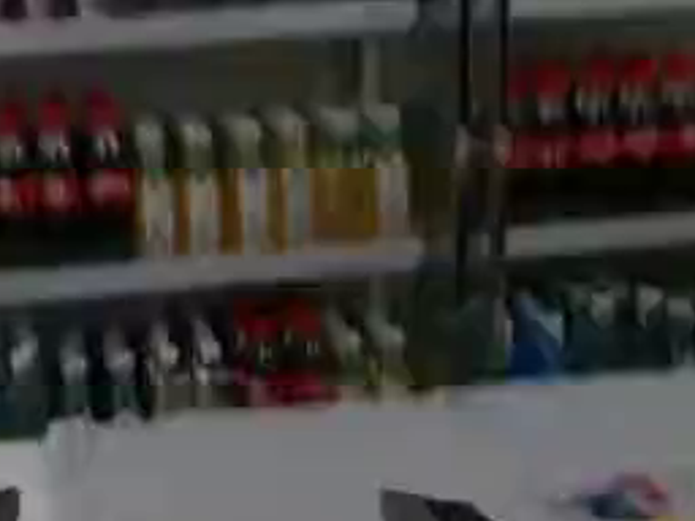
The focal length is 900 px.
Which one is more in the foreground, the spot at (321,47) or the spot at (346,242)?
spot at (346,242)
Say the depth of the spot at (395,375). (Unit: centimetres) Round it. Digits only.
147
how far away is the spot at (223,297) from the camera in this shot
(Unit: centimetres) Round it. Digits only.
156
